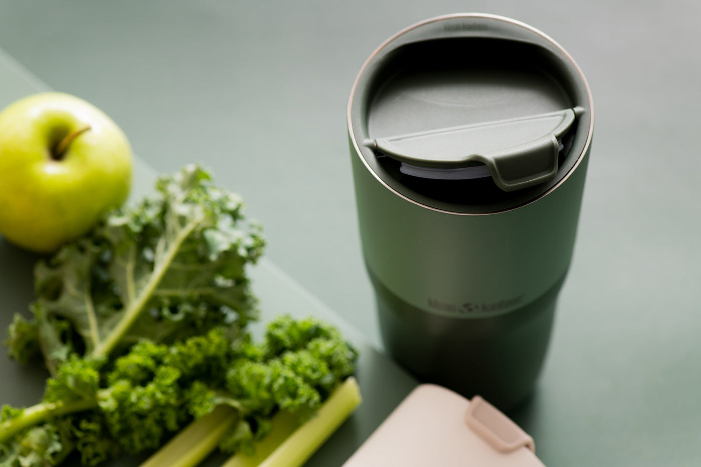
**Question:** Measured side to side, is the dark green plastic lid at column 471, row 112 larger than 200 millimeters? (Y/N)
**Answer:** N

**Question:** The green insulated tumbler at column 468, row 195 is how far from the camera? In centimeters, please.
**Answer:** 40.4 centimeters or so.

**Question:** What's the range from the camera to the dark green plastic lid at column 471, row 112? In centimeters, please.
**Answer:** 42.4 centimeters from the camera.

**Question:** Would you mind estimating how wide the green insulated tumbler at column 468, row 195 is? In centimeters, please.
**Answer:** Roughly 8.8 centimeters.

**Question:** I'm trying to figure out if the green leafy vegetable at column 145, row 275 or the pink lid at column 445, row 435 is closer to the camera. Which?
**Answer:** The pink lid is closest.

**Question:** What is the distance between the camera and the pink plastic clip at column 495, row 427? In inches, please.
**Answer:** The camera is 17.6 inches from the pink plastic clip at column 495, row 427.

